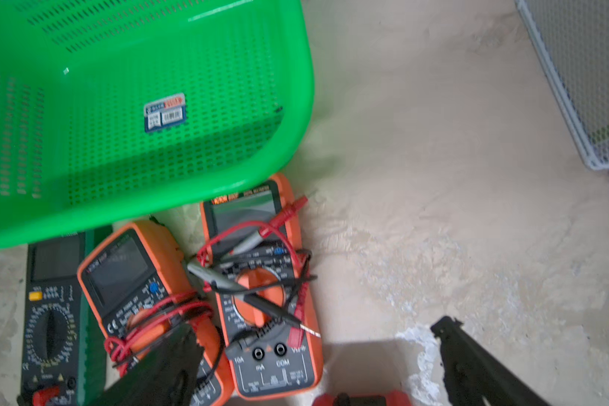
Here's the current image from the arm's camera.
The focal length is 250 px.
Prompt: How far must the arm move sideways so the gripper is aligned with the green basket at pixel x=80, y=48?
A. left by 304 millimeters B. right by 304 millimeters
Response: A.

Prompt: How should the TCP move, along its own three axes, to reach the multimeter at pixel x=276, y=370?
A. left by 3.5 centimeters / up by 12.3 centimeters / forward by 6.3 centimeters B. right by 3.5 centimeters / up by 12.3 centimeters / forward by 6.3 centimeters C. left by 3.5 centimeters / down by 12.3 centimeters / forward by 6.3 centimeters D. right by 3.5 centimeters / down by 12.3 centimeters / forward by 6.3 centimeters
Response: C.

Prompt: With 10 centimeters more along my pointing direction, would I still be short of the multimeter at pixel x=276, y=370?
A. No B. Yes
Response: A.

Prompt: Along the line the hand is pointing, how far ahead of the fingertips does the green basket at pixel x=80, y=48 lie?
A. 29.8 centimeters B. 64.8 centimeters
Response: A.

